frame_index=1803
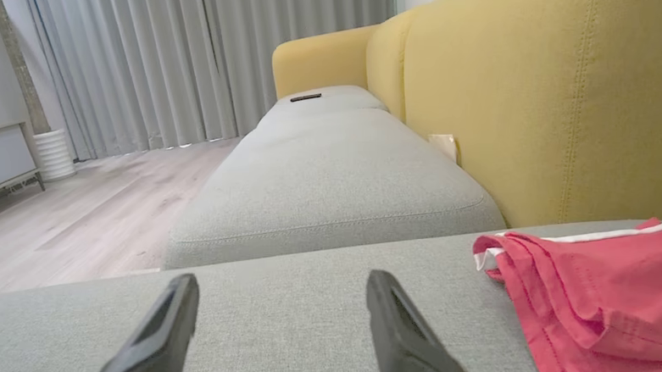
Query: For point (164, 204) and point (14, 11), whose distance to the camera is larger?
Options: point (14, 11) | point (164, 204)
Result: point (14, 11)
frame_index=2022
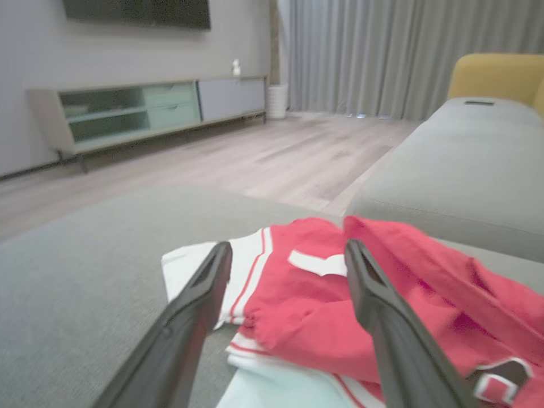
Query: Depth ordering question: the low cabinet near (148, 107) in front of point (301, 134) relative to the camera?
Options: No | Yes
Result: Yes
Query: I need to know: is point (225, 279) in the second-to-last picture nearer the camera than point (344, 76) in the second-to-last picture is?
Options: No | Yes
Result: Yes
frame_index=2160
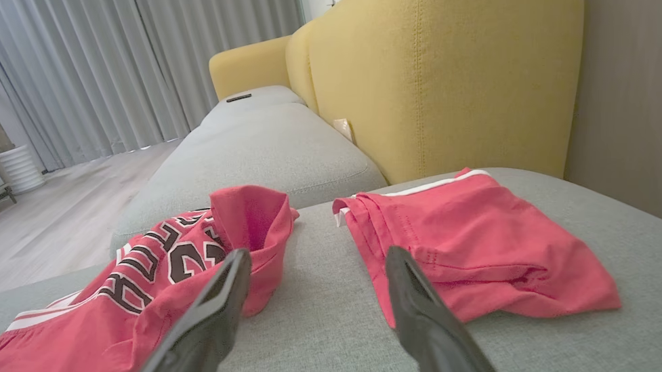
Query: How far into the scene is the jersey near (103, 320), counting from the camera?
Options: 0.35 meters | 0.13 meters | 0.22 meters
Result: 0.22 meters
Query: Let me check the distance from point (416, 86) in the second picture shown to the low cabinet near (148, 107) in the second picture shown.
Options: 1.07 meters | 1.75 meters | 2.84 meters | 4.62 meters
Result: 2.84 meters
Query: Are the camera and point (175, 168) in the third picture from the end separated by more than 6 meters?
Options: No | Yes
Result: No
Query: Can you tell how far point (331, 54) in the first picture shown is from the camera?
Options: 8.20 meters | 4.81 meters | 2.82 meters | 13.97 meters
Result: 2.82 meters
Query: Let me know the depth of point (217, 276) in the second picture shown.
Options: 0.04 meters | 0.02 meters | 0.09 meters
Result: 0.09 meters
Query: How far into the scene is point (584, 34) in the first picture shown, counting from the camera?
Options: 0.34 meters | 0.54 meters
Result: 0.54 meters
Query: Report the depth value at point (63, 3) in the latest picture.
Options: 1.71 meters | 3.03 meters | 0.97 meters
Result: 3.03 meters
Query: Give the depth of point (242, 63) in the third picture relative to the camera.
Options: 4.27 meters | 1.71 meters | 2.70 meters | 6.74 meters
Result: 2.70 meters
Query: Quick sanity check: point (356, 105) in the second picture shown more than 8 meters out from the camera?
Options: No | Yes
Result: No
